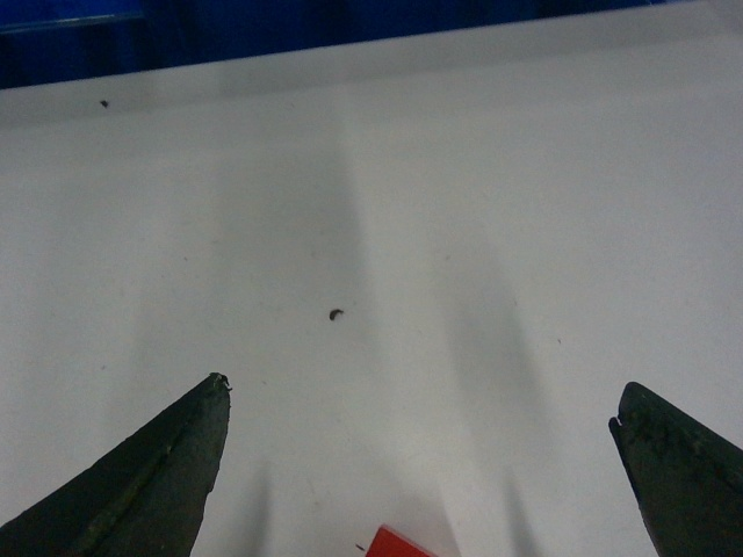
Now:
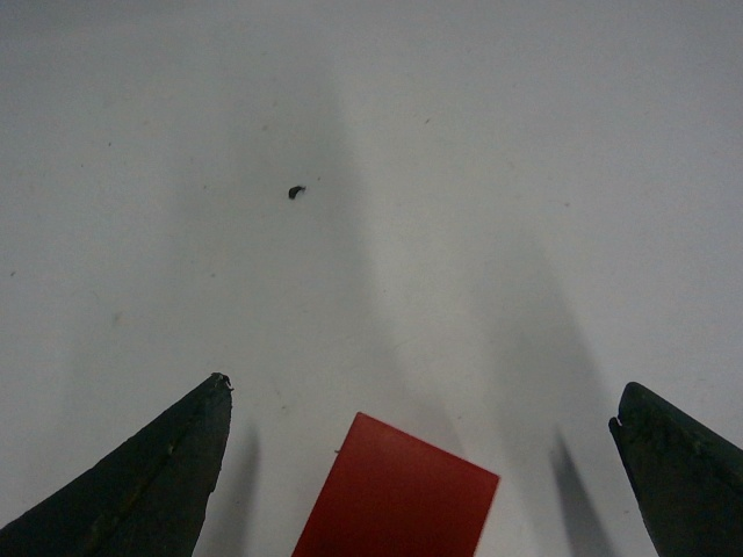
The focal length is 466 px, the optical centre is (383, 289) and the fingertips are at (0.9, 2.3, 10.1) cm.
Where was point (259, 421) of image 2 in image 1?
[294, 513]
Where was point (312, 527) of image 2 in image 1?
out of view
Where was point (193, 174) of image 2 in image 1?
[252, 291]
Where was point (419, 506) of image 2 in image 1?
out of view
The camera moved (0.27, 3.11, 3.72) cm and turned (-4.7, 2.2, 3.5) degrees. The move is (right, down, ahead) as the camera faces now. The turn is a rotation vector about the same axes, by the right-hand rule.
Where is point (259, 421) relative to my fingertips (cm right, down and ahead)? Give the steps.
Same point in image 1: (294, 513)
Lens distortion: small
Without the rotation = (294, 513) rotated by (4.7, -2.2, -3.5) degrees = (291, 474)
Shift in y = 474 - 421 = 53 px
Pixels from centre = 474 - 289 = 185 px
Depth = (focal length × move down - pixels from centre × move ahead) / shift = (466 × 3.11 - 185 × 3.72) / 53 = (1449.26 - 688.2) / 53 = 761.06 / 53 = 14.4 cm
Right of the camera = (x - centre x) × depth / focal length = (259 - 383) × 14.4 / 466 = -3.8 cm
Down from the camera = (y - centre y) × depth / focal length = (421 - 289) × 14.4 / 466 = 4.1 cm
From the fingertips = (right, down, depth) - fingertips = (-3.8, 4.1, 14.4) - (0.9, 2.3, 10.1) = (-4.7, 1.8, 4.3) cm
If I closed now, would that point be between the fingertips? no
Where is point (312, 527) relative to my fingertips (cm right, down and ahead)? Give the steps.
Same point in image 1: out of view, so can't triangulate
Estimated depth ≈ 9.2 cm
Right of the camera = (x - centre x) × depth / focal length = (312 - 383) × 9.2 / 466 = -1.4 cm
Down from the camera = (y - centre y) × depth / focal length = (527 - 289) × 9.2 / 466 = 4.7 cm
From the fingertips = (right, down, depth) - fingertips = (-1.4, 4.7, 9.2) - (0.9, 2.3, 10.1) = (-2.3, 2.4, -0.9) cm
If I closed now, would that point be between the fingertips? maybe
